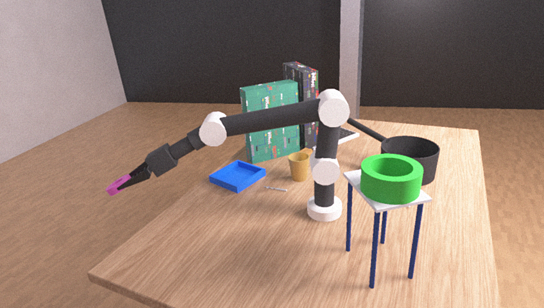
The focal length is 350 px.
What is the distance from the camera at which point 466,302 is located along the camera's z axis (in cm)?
65.7

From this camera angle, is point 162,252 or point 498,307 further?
point 162,252

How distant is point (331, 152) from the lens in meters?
0.839

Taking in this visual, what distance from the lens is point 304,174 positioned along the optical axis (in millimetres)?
1090

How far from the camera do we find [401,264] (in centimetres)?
75.5

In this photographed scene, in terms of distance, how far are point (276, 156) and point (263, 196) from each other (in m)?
0.257

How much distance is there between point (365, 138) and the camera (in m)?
1.369

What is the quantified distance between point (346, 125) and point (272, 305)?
3.232 feet

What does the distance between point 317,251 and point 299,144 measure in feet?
1.783

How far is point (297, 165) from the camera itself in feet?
3.498

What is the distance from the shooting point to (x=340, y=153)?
1265mm

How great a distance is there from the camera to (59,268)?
1.865 m

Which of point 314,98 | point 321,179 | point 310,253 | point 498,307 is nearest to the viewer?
point 498,307

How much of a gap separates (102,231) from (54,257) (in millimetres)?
280

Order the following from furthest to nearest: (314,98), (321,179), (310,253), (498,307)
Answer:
(314,98) → (321,179) → (310,253) → (498,307)

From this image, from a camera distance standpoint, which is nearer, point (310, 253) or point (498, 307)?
point (498, 307)

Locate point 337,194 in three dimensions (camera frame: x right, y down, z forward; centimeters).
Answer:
(19.2, 12.0, 102.1)

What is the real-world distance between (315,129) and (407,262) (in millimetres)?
624

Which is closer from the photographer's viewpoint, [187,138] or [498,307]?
[498,307]

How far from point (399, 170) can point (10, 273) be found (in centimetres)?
211.5

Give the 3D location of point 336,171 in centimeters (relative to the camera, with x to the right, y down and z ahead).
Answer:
(15.7, 4.1, 84.6)

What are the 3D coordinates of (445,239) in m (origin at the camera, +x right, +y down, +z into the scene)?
(0.409, 0.202, 0.817)

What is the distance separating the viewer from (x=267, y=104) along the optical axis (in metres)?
1.169
